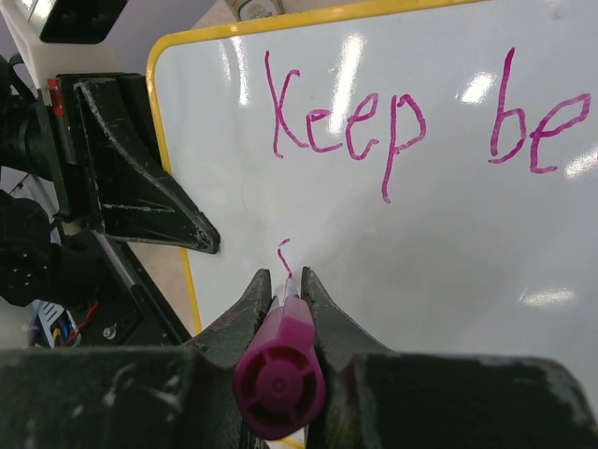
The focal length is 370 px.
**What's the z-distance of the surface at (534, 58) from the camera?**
Around 126 millimetres.

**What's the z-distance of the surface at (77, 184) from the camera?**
Around 233 millimetres.

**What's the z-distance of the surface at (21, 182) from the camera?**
Around 612 millimetres.

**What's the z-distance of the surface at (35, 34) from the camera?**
Around 200 millimetres.

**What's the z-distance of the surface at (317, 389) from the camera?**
Around 66 millimetres.

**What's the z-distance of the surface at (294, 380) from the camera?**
Around 67 millimetres.

